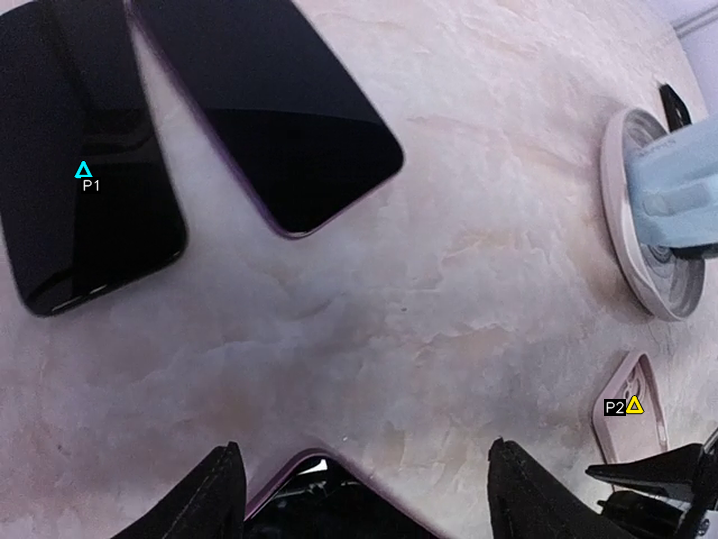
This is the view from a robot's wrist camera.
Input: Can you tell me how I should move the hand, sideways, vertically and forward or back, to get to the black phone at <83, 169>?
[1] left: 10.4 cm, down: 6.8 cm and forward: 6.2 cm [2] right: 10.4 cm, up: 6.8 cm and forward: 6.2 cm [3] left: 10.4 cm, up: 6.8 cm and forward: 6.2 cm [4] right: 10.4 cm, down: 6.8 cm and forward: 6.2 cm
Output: [3]
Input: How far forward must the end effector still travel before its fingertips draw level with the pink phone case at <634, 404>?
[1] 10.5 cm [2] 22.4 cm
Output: [1]
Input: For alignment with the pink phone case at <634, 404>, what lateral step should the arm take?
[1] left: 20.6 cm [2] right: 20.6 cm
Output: [2]
